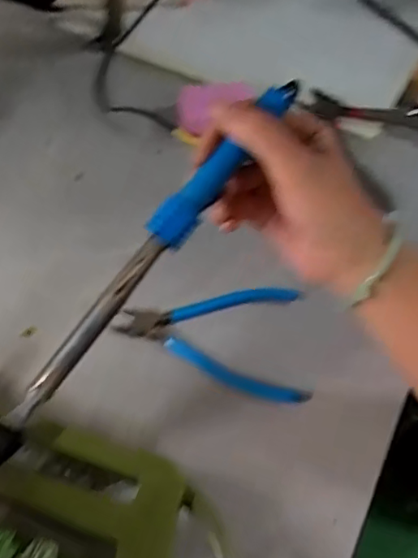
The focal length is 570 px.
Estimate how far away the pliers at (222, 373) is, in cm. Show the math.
Opposite edges: (120, 313), (300, 295)
Actual size parallel to the image plane ≈ 14.4 cm
Apparent size = √((300 - 120)² + (313 - 295)²) = 181 px
Depth = focal length × actual size / apparent size = 570 × 14.4 / 181 = 45.3 cm
